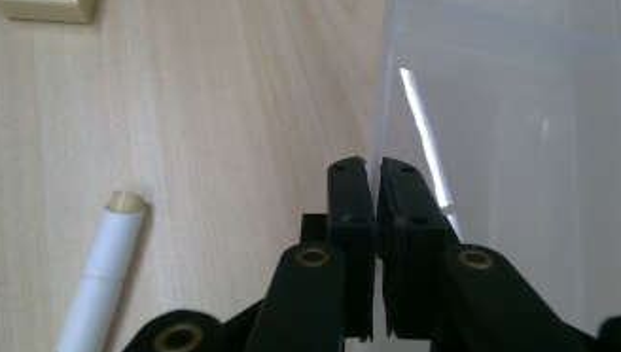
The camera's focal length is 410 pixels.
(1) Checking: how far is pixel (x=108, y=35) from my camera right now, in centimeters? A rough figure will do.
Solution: Depth: 17 centimeters.
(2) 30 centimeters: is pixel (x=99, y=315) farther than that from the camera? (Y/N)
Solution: N
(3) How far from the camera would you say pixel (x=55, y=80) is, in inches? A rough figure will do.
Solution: Looks like 6 inches.
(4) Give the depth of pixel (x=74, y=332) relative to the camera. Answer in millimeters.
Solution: 128 millimeters.
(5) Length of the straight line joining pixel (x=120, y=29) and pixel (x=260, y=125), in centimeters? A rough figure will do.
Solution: 7 centimeters or so.
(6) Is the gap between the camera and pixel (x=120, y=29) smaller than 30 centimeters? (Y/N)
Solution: Y
